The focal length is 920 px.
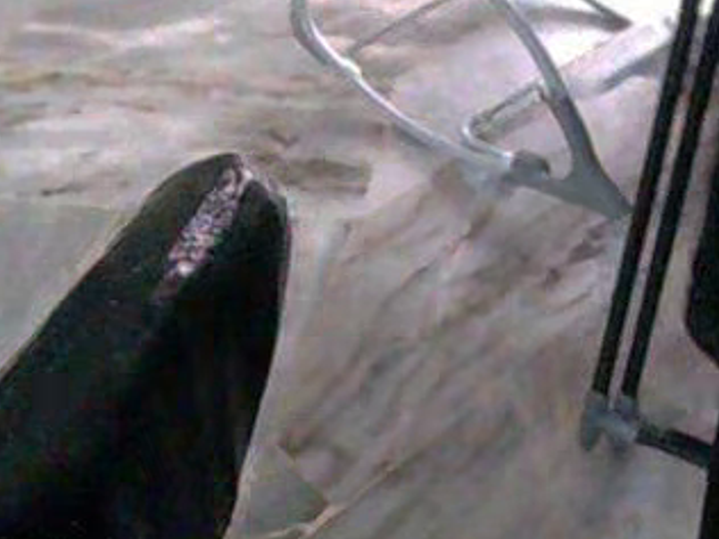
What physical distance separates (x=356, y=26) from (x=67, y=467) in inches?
56.22

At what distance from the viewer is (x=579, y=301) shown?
1000 millimetres

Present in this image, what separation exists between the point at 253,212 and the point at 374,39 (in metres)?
1.349

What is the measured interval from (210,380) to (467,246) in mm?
1013

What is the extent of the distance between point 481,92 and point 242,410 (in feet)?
4.062

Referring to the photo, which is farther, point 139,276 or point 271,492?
point 271,492

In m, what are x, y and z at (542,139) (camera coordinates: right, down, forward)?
(0.241, -0.170, 1.191)

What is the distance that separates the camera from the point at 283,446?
0.934m

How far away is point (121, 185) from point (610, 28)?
2.419 feet

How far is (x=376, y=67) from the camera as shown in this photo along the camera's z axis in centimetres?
135.8

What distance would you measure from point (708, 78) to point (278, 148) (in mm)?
676

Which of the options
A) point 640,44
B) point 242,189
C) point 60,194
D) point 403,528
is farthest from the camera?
point 60,194

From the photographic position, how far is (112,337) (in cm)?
7.0

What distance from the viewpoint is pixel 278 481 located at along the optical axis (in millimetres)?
910

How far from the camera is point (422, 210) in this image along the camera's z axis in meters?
1.134

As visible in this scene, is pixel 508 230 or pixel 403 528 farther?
pixel 508 230

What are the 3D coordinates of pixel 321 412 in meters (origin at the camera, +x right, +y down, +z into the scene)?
(-0.034, 0.143, 0.954)

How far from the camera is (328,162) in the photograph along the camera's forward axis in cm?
121.9

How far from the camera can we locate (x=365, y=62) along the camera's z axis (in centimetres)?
137.1

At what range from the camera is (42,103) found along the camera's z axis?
1389 mm

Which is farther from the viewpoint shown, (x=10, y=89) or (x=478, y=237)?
(x=10, y=89)

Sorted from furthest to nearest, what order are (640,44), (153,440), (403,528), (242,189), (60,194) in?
1. (60,194)
2. (640,44)
3. (403,528)
4. (242,189)
5. (153,440)

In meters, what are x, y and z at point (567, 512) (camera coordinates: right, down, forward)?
(0.191, 0.222, 0.840)
